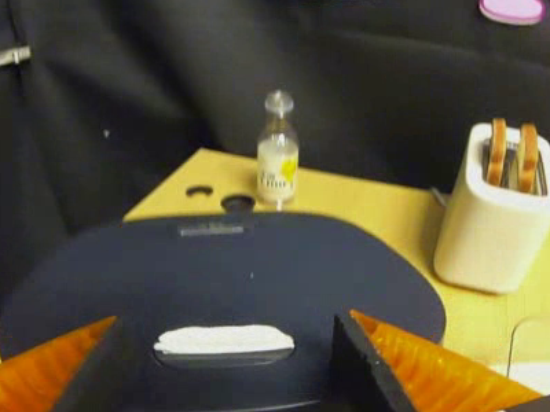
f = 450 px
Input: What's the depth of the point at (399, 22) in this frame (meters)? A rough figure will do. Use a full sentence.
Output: From the lens, the point at (399, 22) is about 0.66 meters away.
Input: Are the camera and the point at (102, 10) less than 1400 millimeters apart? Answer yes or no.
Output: Yes
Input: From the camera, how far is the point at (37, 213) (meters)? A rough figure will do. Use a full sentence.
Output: Relative to the camera, the point at (37, 213) sits at a depth of 0.93 meters.
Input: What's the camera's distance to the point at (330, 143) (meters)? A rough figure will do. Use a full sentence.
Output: From the lens, the point at (330, 143) is about 0.82 meters away.
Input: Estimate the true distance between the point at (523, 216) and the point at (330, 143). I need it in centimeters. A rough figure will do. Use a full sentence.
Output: The vector from the point at (523, 216) to the point at (330, 143) has a length of 44 centimeters.
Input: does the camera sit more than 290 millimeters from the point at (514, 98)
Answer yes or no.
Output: Yes
